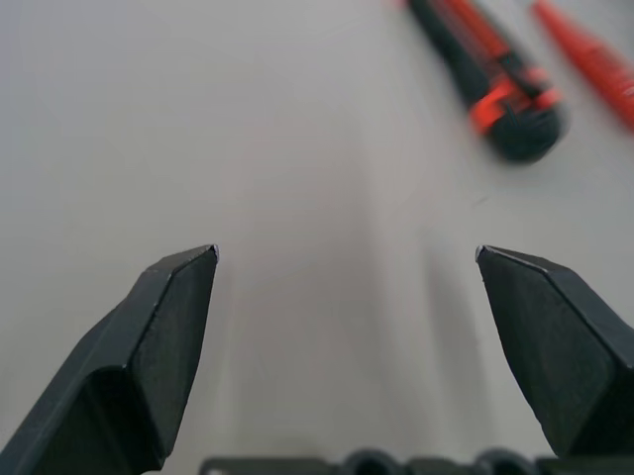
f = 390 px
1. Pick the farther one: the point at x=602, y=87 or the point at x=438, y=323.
the point at x=602, y=87
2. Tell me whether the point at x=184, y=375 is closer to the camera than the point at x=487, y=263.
yes
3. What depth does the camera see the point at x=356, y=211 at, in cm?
around 15.2 cm
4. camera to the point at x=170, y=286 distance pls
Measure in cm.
around 7.2 cm
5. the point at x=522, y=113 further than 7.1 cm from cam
yes
